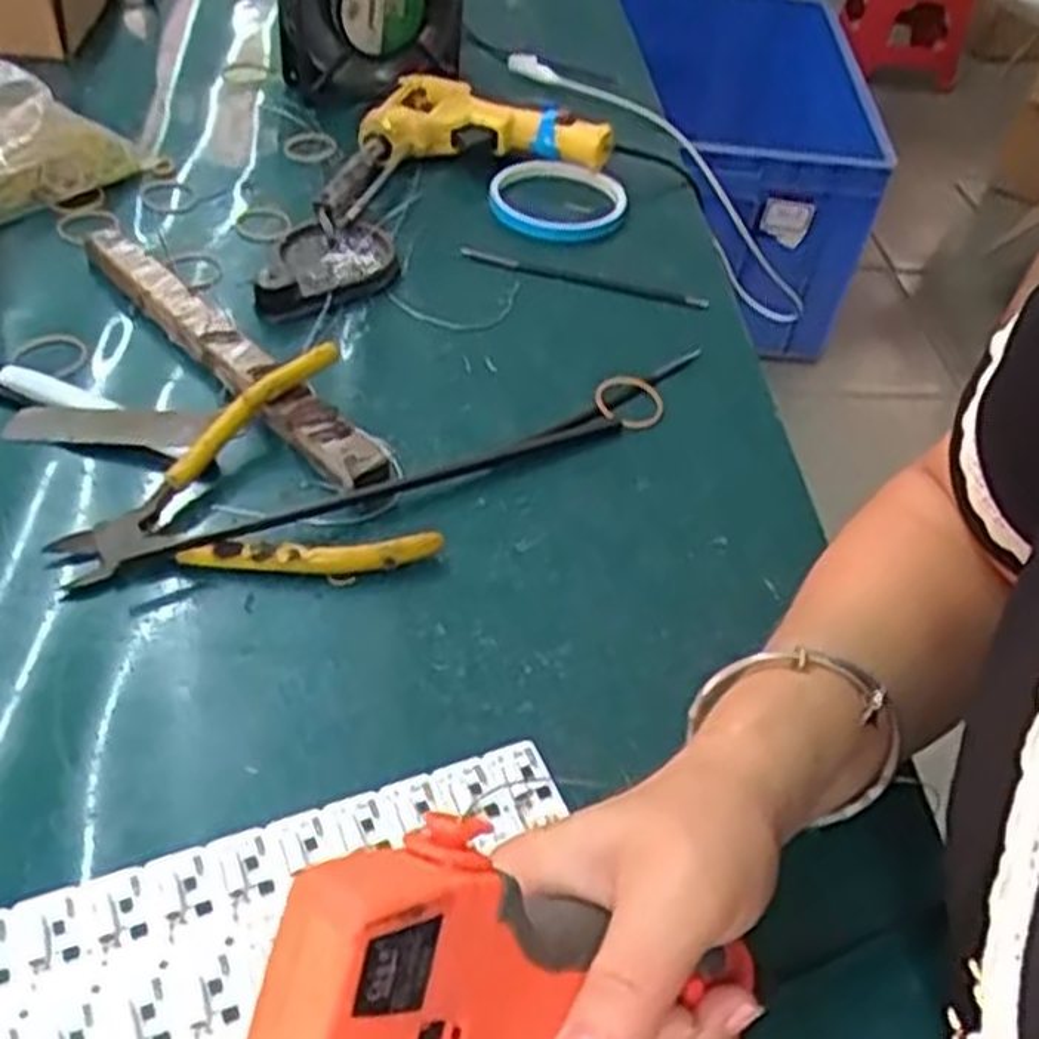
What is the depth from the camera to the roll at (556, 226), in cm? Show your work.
Edges: (488, 194), (627, 211)
Physical size across the line of sight ≈ 8.7 cm
Apparent size = √((627 − 488)² + (211 − 194)²) = 140 px
Focal length ≈ 1090 px
Distance from the camera = focal length × physical size ÷ apparent size = 1090 × 8.7 ÷ 140 = 67.7 cm
